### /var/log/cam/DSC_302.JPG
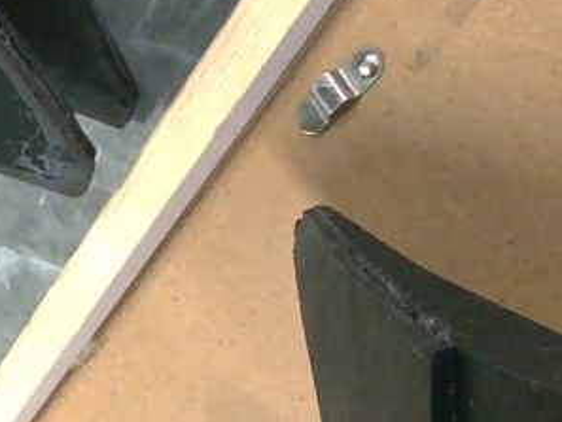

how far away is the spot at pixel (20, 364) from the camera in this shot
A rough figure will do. ~23 cm.
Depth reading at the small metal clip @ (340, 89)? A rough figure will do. ~17 cm.
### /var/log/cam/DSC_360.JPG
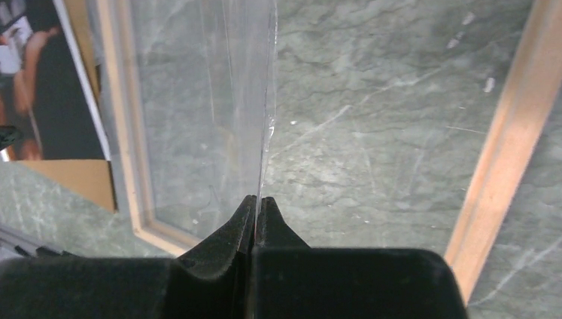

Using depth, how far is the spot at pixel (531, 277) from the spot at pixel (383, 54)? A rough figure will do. ~17 cm.
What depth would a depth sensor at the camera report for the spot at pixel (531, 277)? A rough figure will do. ~21 cm.
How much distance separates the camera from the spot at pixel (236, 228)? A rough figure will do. ~10 cm.
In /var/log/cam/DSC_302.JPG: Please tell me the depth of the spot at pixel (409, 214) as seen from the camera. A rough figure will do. ~16 cm.
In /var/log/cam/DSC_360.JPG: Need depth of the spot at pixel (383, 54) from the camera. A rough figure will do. ~21 cm.
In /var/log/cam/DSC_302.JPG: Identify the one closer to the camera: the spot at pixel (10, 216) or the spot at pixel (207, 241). The spot at pixel (207, 241).
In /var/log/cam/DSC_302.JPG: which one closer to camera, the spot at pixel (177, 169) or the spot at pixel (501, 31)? The spot at pixel (501, 31).
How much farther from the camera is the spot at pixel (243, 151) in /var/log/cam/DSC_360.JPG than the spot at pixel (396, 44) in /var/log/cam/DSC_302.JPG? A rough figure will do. 13 cm.
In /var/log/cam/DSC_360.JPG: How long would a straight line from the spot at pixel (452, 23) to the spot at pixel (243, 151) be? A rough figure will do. ~18 cm.
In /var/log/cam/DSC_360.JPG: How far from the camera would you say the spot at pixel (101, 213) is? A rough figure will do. ~45 cm.
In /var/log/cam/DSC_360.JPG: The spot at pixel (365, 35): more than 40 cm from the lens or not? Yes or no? No.
